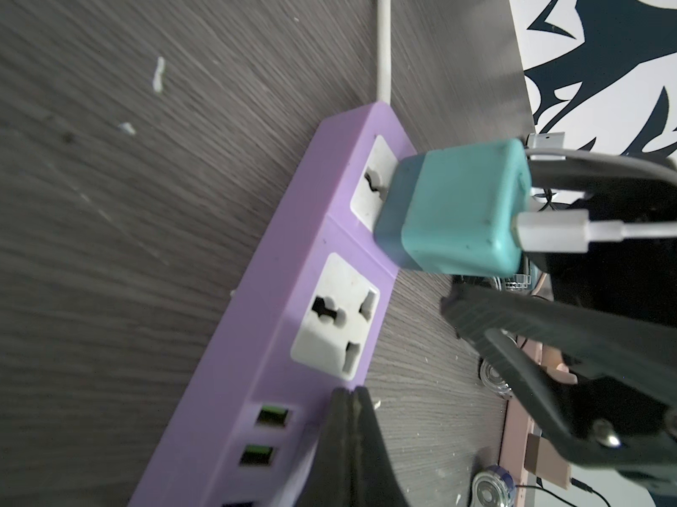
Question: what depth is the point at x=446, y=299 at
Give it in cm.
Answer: 8.8 centimetres from the camera.

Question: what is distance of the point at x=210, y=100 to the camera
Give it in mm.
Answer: I'd estimate 92 millimetres.

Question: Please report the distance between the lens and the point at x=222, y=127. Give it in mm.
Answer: 95 millimetres, roughly.

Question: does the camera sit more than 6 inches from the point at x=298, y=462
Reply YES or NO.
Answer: NO

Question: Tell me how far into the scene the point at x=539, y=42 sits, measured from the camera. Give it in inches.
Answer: Depth: 15.9 inches.

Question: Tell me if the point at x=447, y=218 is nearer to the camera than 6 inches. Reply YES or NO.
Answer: YES

